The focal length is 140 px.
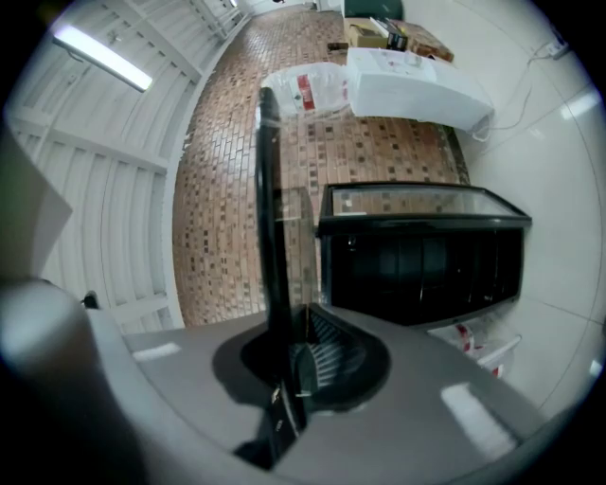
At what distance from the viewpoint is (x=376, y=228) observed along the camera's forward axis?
0.355 meters

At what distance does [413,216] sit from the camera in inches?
12.68

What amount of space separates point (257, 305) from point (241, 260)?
324 millimetres

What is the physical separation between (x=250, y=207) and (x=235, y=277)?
485 millimetres

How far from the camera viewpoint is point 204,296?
97.9 centimetres

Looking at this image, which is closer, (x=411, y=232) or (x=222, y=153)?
(x=411, y=232)

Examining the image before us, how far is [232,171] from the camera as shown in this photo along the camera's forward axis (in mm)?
916

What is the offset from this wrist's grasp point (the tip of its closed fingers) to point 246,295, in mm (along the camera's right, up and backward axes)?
(-390, -337, -791)

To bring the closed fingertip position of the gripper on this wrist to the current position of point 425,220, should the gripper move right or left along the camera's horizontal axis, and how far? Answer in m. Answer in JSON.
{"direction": "right", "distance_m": 0.329}

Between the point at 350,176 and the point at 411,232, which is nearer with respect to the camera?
the point at 411,232

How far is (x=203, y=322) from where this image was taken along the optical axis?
3.262ft

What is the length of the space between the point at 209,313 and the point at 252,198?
98.9 cm

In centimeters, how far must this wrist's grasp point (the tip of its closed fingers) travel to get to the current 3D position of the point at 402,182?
74.4

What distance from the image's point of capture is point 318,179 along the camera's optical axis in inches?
31.47

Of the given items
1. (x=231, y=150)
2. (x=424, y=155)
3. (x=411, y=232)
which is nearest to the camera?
(x=411, y=232)

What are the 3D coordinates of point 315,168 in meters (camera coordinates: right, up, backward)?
(0.066, 0.418, -0.801)

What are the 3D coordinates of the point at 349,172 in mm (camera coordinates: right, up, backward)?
(261, 378, -764)

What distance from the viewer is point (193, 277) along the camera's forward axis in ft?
3.279

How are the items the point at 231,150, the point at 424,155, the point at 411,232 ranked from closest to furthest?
the point at 411,232 < the point at 424,155 < the point at 231,150

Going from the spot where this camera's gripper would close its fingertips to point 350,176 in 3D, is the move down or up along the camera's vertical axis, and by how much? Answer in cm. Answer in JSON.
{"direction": "up", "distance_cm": 40.7}

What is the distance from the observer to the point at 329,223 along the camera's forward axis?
14.90 inches

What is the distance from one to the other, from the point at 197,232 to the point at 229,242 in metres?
0.353

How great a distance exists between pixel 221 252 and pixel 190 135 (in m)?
1.285

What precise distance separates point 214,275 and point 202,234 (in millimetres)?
331

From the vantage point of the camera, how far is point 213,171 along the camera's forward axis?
3.127ft

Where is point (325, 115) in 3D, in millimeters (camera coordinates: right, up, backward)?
(138, 830, -781)

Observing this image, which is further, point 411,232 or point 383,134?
point 383,134
